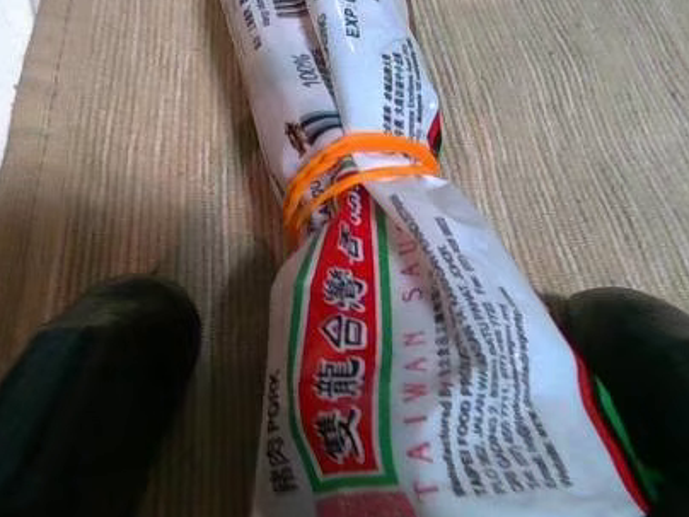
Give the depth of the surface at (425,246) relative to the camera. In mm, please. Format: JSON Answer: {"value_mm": 85}
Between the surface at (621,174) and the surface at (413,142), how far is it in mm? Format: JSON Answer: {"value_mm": 47}
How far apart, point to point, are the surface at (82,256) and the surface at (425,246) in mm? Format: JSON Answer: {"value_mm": 58}
